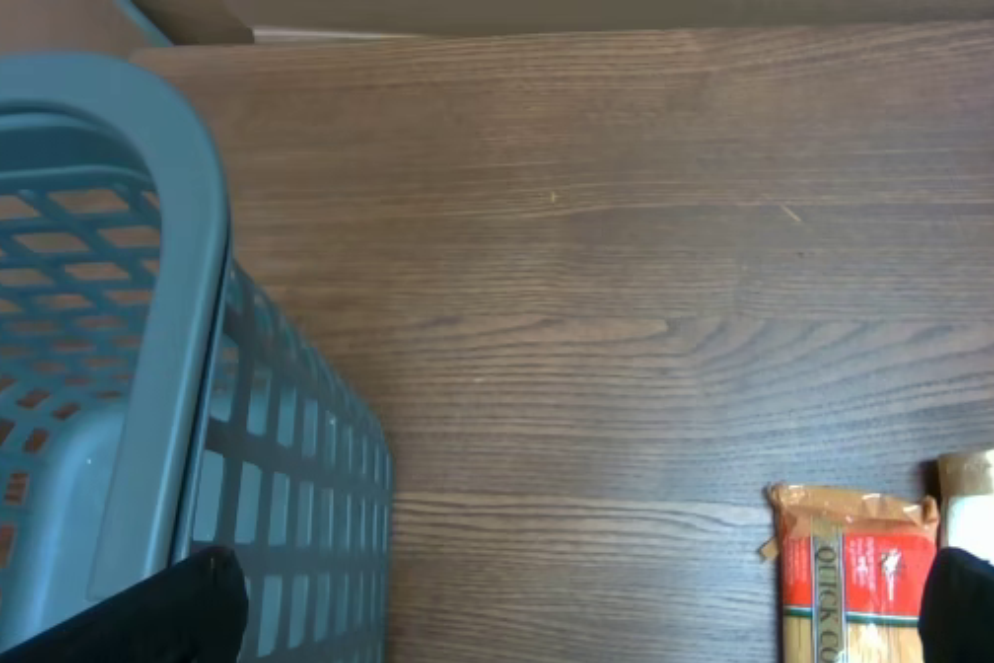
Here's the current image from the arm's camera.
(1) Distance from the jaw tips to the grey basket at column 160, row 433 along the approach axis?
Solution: 5.5 cm
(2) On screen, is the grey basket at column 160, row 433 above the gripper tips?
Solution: yes
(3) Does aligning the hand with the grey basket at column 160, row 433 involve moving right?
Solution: no
